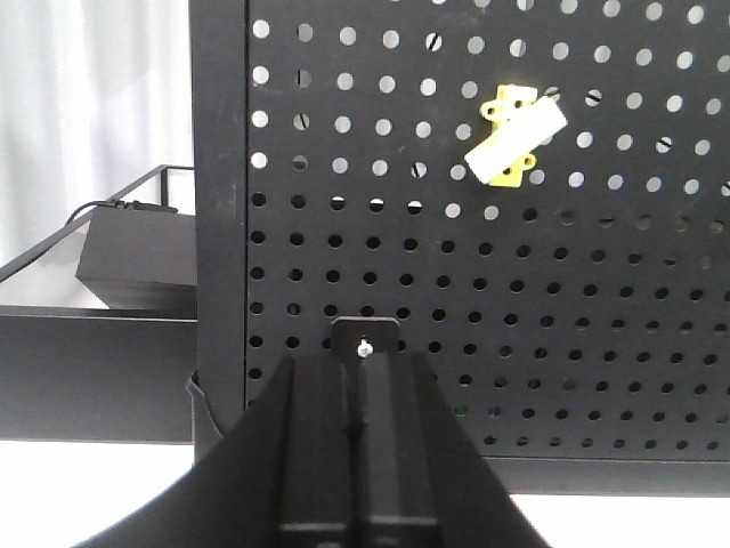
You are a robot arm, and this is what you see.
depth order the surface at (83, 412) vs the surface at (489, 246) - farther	the surface at (83, 412)
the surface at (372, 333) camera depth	24.4 centimeters
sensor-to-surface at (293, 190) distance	22.3 centimeters
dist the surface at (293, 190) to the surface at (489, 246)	8.7 centimeters
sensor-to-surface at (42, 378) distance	27.9 centimeters
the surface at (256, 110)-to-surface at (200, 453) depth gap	4.8 centimeters
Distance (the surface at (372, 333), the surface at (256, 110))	10.5 centimeters
